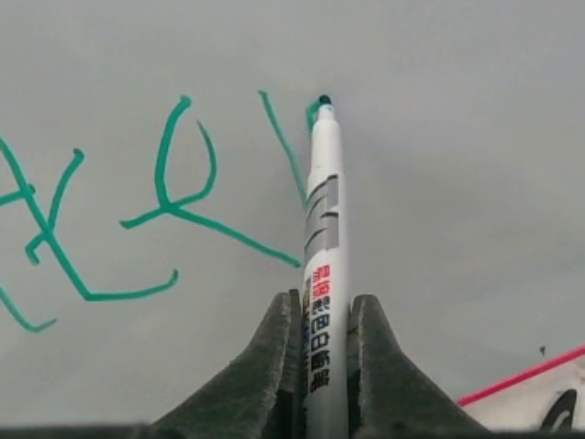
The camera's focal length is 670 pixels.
Relative to the camera, the spot at x=9, y=262 sits at a depth of 21.2 centimeters.
The vector from the spot at x=215, y=48 to the spot at x=9, y=262 has a length of 9.2 centimeters.
Relative to the camera, the spot at x=259, y=85 sits at a depth of 19.4 centimeters.
Measured in 3D, the distance from the spot at x=325, y=104 to the spot at x=259, y=85 is 2.0 centimeters.
Depth-wise, of the spot at x=555, y=41 and the spot at x=425, y=298, the nearer is the spot at x=555, y=41.
Looking through the camera, the spot at x=215, y=48 is about 18.5 centimeters away.
